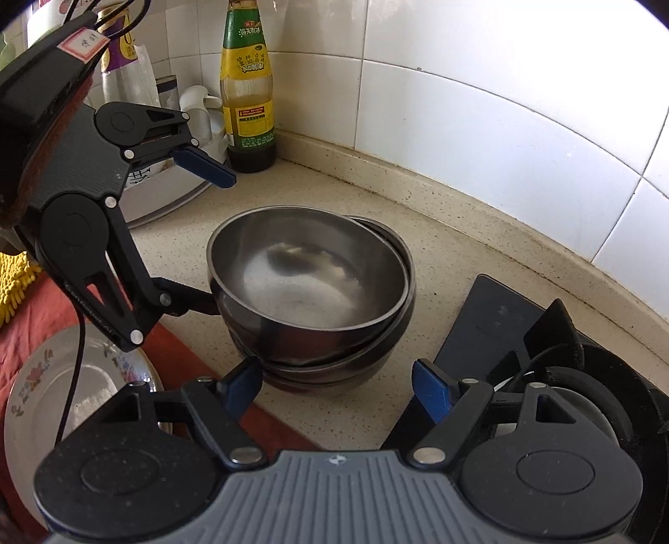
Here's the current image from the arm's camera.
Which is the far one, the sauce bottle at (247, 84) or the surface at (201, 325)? The sauce bottle at (247, 84)
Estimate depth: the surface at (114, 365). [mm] 180 mm
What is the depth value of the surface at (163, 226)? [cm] 35.3 cm
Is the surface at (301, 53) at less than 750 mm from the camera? Yes
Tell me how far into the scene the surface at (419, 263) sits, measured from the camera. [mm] 321 mm
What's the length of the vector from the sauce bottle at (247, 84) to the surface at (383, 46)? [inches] 7.0 in
